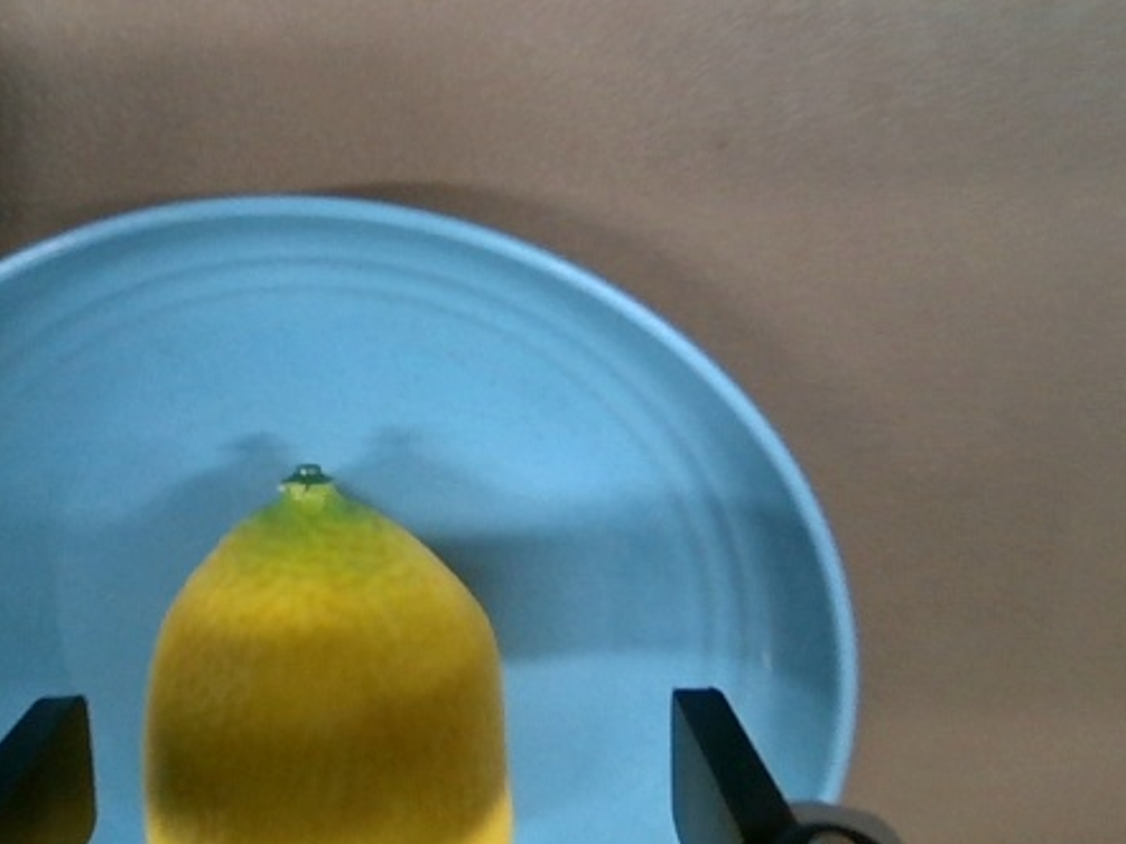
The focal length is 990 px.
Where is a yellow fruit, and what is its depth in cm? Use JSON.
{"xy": [327, 799], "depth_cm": 13.8}
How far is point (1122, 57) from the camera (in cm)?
16.6
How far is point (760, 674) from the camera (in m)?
0.187
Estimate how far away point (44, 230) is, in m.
0.174
